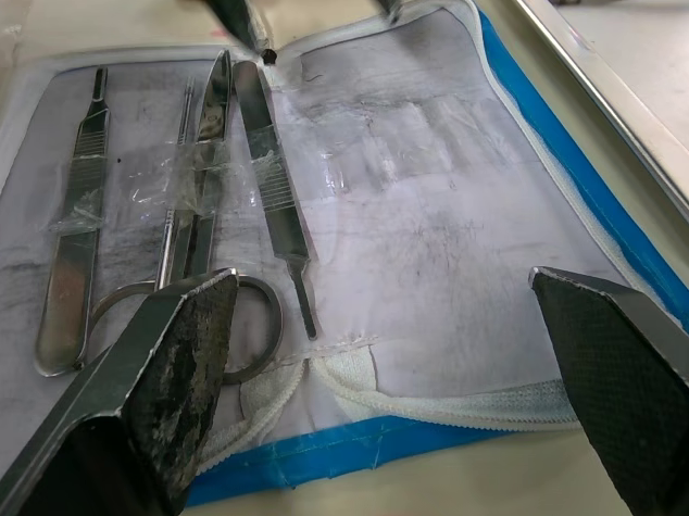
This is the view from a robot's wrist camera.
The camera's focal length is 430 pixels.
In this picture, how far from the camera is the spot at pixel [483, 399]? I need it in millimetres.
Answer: 90 millimeters
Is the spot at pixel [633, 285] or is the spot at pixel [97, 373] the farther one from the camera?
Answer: The spot at pixel [633, 285]
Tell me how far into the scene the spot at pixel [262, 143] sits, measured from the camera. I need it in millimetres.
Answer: 129 millimeters
